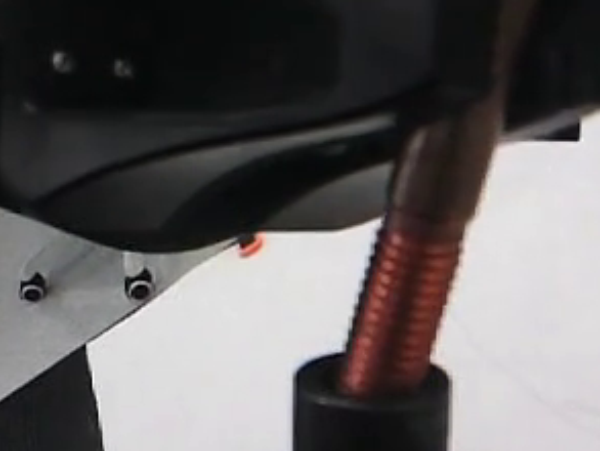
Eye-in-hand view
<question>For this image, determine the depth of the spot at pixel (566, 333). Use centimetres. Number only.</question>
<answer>48.1</answer>
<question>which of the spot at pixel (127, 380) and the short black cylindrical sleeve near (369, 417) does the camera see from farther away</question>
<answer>spot at pixel (127, 380)</answer>
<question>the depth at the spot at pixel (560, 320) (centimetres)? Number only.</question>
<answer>49.0</answer>
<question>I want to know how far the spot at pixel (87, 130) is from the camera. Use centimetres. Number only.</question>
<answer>13.1</answer>
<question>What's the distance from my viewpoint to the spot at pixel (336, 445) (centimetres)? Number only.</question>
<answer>10.3</answer>
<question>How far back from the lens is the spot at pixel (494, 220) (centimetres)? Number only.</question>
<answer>56.7</answer>
